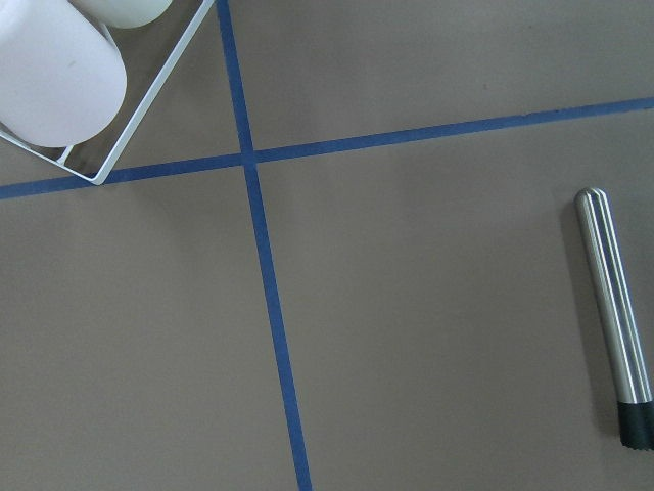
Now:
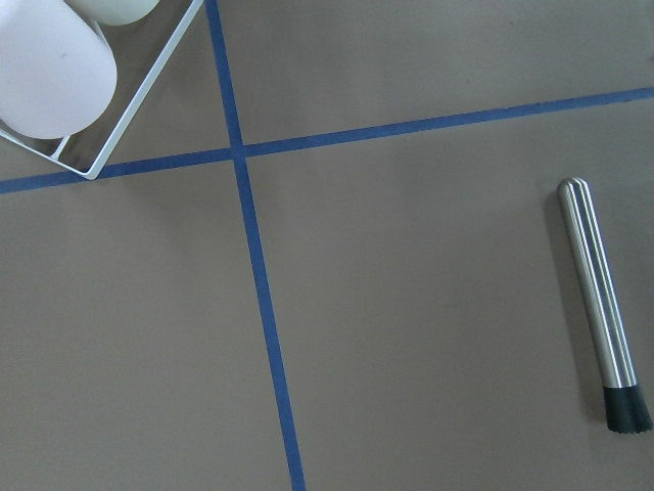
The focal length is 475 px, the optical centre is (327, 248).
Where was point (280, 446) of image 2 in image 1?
[288, 459]
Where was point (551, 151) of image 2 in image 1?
[569, 160]
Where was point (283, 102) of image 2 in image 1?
[295, 107]
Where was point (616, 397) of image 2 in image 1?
[631, 412]
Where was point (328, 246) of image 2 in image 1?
[339, 255]
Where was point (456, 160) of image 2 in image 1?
[471, 167]
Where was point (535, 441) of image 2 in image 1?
[547, 456]
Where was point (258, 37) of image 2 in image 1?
[270, 38]
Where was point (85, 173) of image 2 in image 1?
[91, 178]
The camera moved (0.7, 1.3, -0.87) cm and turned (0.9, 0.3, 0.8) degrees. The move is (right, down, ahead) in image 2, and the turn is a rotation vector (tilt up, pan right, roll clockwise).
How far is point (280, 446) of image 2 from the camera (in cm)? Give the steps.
In image 1: (288, 459)
Lens distortion: small
With the camera's turn undone = (288, 459) rotated by (-0.9, -0.3, -0.8) degrees = (288, 469)
Disparity in y = 469 - 446 = 23 px
Pixels from centre = 469 - 248 = 221 px
Depth = (focal length * move down - pixels from centre * move ahead) / disparity = (475 * 1.3 - 221 * (-0.87)) / 23 = (617.5 - (-192.27)) / 23 = 809.77 / 23 = 35.2 cm
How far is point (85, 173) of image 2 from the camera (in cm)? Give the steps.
In image 1: (91, 178)
Lens distortion: small
With the camera's turn undone = (91, 178) rotated by (-0.9, -0.3, -0.8) degrees = (87, 189)
Disparity in y = 189 - 173 = 16 px
Pixels from centre = 189 - 248 = -59 px
Depth = (focal length * move down - pixels from centre * move ahead) / disparity = (475 * 1.3 - (-59) * (-0.87)) / 16 = (617.5 - 51.33) / 16 = 566.17 / 16 = 35.4 cm
